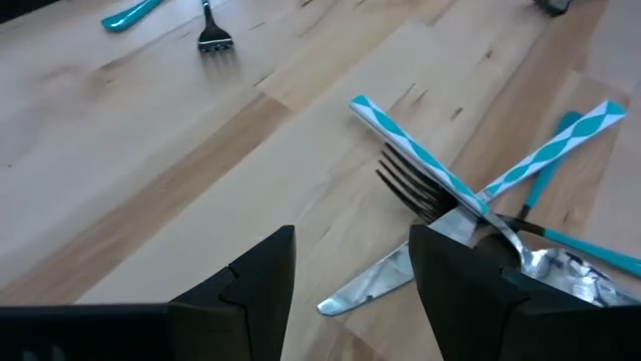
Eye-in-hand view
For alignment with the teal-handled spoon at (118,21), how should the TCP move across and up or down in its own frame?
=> Left 17.0 cm, then up 8.9 cm.
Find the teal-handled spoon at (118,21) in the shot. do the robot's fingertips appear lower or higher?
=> Lower.
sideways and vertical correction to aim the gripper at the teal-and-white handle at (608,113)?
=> Right 17.1 cm, then up 2.7 cm.
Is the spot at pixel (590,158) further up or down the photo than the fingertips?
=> Up.
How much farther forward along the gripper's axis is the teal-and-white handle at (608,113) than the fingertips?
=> Approx. 11.2 cm.
